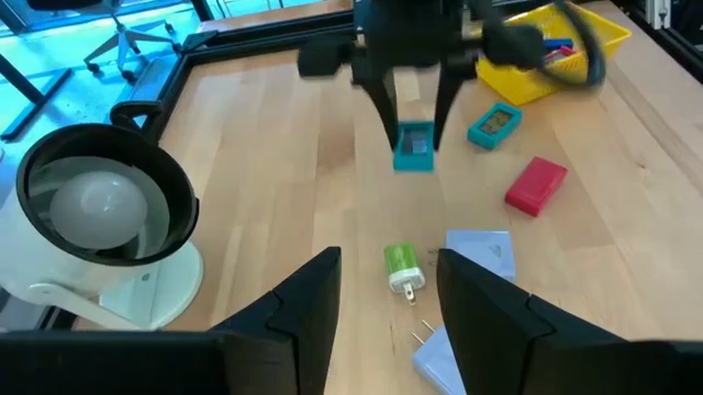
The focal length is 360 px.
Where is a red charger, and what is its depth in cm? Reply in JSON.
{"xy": [535, 185], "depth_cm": 34.9}
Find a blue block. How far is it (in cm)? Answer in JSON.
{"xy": [413, 154], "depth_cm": 30.9}
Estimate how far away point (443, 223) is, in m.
0.357
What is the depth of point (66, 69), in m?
2.714
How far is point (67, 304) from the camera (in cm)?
25.9
